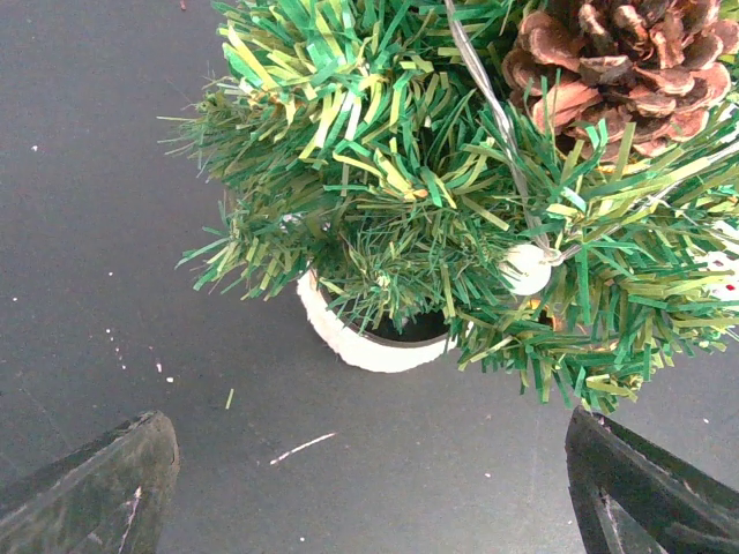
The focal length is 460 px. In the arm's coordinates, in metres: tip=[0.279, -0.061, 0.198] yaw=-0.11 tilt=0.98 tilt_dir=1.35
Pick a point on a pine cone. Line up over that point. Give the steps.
Pine cone: at (624, 58)
Where the gripper would land: (325, 503)
Offset right in the image ≈ 0.036 m
Offset up in the image ≈ 0.054 m
Image right, in the arm's axes = (cos(yaw), sin(yaw)) = (cos(-0.11), sin(-0.11)) = (0.994, -0.110)
Image up, in the arm's axes = (-sin(yaw), cos(yaw)) = (0.110, 0.994)
Move = offset right * image right + offset up * image up = 0.036 * (0.994, -0.110) + 0.054 * (0.110, 0.994) = (0.042, 0.050) m
New position = tip + move = (0.279, -0.061) + (0.042, 0.050) = (0.321, -0.011) m
Distance to move = sqrt(0.042^2 + 0.050^2) = 0.065 m
Lined up to begin with (within 0.02 m)? 0.065 >= 0.02, so no
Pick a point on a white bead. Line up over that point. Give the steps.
White bead: at (525, 268)
Where the gripper would land: (325, 503)
Offset right in the image ≈ 0.045 m
Offset up in the image ≈ 0.048 m
Image right, in the arm's axes = (cos(yaw), sin(yaw)) = (cos(-0.11), sin(-0.11)) = (0.994, -0.110)
Image up, in the arm's axes = (-sin(yaw), cos(yaw)) = (0.110, 0.994)
Move = offset right * image right + offset up * image up = 0.045 * (0.994, -0.110) + 0.048 * (0.110, 0.994) = (0.050, 0.043) m
New position = tip + move = (0.279, -0.061) + (0.050, 0.043) = (0.329, -0.018) m
Distance to move = sqrt(0.050^2 + 0.043^2) = 0.066 m
Lined up to begin with (within 0.02 m)? 0.066 >= 0.02, so no
